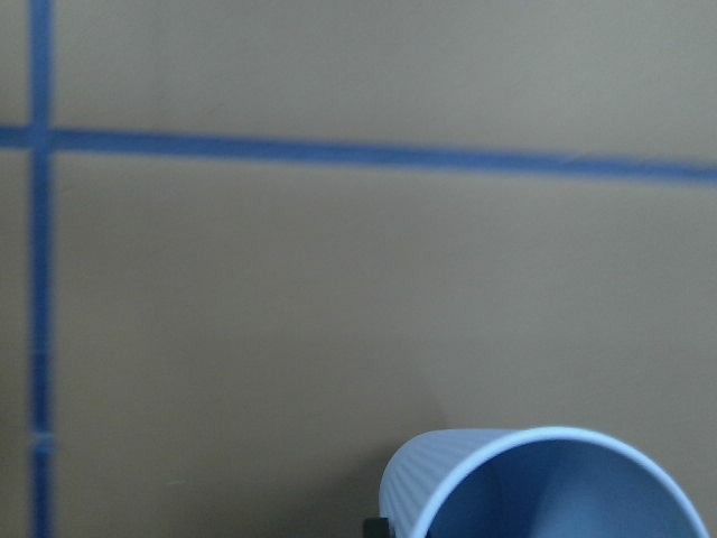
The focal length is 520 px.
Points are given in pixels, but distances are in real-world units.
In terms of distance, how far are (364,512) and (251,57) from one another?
0.218m

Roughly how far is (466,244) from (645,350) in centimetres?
10.6

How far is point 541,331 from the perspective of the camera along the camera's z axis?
251mm

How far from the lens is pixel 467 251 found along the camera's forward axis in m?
0.243

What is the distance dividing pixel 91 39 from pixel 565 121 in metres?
0.210

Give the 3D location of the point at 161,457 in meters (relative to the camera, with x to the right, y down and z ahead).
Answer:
(-0.092, 0.087, 0.244)

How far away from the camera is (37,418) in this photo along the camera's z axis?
237 mm

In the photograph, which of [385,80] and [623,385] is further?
[623,385]

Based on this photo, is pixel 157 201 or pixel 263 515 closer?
pixel 157 201

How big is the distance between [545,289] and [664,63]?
117mm

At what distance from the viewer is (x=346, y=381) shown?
246 millimetres

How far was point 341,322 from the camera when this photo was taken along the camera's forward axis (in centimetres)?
24.3

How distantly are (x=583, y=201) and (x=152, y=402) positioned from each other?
0.221 metres

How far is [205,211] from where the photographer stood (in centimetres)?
23.2

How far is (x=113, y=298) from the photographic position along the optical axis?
0.765 feet

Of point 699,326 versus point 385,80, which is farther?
point 699,326

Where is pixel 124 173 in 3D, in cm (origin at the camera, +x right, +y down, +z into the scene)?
(-10.2, -4.3, 22.7)

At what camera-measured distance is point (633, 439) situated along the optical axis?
0.262m

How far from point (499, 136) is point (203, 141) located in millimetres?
132

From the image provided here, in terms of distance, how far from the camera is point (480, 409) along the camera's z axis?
0.253 meters

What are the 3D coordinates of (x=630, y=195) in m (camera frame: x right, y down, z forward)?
(0.128, -0.036, 0.246)
